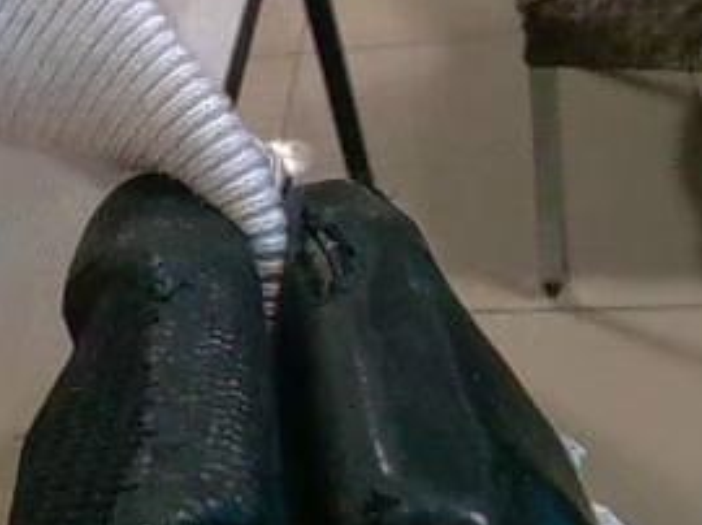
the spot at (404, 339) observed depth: 7.1cm.
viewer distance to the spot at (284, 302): 7.8cm.
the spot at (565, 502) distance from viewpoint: 6.8cm.
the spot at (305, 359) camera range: 7.2cm.
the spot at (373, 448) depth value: 6.4cm.
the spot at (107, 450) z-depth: 6.2cm.
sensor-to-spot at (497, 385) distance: 7.1cm.
